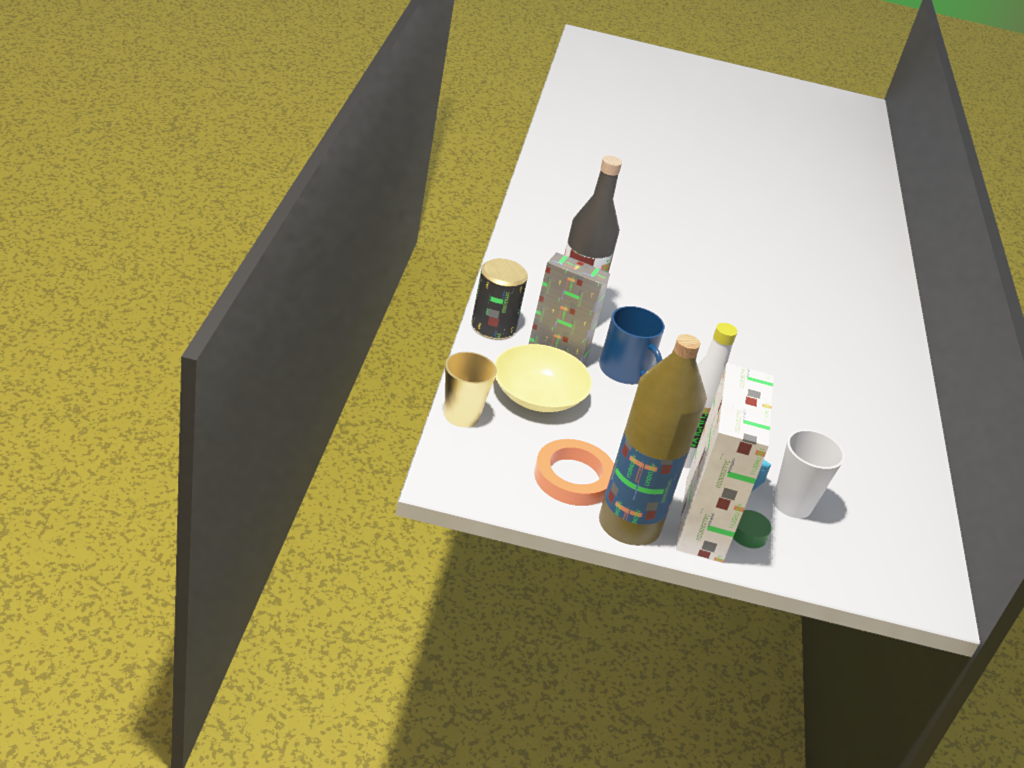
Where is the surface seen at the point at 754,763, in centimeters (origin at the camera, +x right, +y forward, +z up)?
(44.6, 235.9, -69.7)

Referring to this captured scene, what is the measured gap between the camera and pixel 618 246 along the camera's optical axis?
2327mm

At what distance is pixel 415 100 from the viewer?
2.896 metres

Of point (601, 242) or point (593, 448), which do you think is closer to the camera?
point (593, 448)

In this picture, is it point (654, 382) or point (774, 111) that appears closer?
point (654, 382)

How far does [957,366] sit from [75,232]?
2247 mm

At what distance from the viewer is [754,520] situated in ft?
5.805

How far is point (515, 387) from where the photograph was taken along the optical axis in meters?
1.939

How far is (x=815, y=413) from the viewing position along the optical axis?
2030mm

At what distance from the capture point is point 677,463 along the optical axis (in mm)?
1640

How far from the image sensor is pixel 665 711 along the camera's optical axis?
2417 millimetres

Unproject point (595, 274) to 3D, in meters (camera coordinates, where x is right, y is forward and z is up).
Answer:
(0.125, 1.917, 0.164)

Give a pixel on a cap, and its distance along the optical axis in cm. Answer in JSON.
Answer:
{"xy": [752, 529], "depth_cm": 175.4}

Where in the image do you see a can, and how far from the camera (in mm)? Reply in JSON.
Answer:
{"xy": [499, 298], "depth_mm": 1982}

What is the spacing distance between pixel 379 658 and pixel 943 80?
1.594 meters

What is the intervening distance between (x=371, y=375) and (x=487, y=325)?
1082 millimetres

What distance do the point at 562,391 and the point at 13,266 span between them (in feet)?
5.857

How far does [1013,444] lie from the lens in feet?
5.715

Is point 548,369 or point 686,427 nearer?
point 686,427
